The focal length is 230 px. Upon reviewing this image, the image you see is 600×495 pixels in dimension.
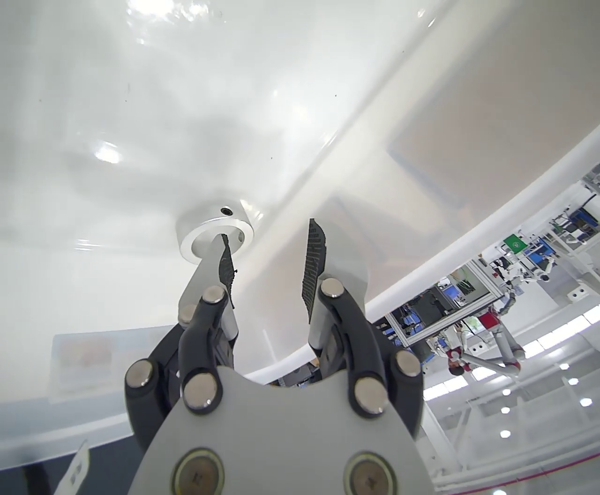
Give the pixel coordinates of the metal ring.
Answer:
[212,216]

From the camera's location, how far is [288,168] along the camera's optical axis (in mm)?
148

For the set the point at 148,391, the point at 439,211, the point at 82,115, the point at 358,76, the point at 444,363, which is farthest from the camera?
the point at 444,363

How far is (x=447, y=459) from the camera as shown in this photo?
3691 mm

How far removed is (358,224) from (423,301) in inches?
149.61

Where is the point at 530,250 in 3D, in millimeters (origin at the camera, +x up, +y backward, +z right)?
(-260, -4737, 5617)

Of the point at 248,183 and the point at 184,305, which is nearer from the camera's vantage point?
the point at 184,305

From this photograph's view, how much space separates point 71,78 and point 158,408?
11.3 cm

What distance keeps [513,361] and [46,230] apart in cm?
401.5

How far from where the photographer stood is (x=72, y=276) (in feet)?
0.47

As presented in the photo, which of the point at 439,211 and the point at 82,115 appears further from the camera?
the point at 439,211

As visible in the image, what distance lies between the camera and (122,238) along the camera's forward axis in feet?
0.45

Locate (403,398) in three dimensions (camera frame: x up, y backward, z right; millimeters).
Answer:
(-44, -60, 32)

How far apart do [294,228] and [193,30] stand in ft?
0.48

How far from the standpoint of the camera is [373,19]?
98 millimetres

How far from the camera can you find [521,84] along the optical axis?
0.375 feet

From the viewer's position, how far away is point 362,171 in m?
0.18

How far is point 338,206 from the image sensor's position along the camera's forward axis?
0.19 meters
